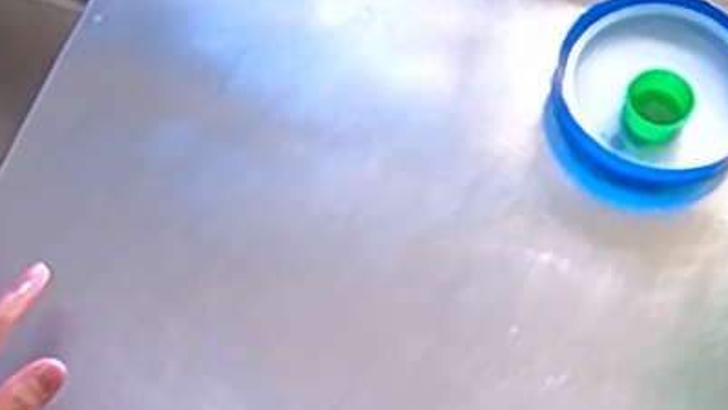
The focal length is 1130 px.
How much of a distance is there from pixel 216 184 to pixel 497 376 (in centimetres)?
19.6

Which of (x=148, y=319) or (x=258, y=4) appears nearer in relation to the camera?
(x=148, y=319)

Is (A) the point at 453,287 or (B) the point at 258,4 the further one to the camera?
(B) the point at 258,4

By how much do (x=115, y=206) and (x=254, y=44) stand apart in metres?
0.134

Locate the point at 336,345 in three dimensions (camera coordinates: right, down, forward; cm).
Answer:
(-1.5, 7.8, 62.0)

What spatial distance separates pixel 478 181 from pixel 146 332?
0.690 ft

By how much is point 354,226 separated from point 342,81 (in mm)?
98

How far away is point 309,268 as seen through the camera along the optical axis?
25.24 inches

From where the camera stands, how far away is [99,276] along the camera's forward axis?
0.636 m

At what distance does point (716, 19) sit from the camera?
0.674m

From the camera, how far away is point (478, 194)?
66.0 cm

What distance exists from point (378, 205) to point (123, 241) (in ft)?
0.486

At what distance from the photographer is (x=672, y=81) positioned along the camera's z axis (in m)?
0.665

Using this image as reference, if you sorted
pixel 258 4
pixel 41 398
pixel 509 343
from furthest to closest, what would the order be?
pixel 258 4
pixel 509 343
pixel 41 398

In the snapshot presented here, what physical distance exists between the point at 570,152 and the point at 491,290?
0.323ft

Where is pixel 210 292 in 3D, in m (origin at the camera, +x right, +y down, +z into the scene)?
(-0.086, 0.049, 0.633)

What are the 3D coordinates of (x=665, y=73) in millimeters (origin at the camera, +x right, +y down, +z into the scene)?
(177, -77, 665)

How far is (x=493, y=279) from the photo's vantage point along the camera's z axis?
2.088 feet

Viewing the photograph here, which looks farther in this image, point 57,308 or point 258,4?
point 258,4

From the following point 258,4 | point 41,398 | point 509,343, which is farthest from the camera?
point 258,4

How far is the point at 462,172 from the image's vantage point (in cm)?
66.7

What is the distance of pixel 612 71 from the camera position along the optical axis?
0.672m

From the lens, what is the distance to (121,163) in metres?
0.659
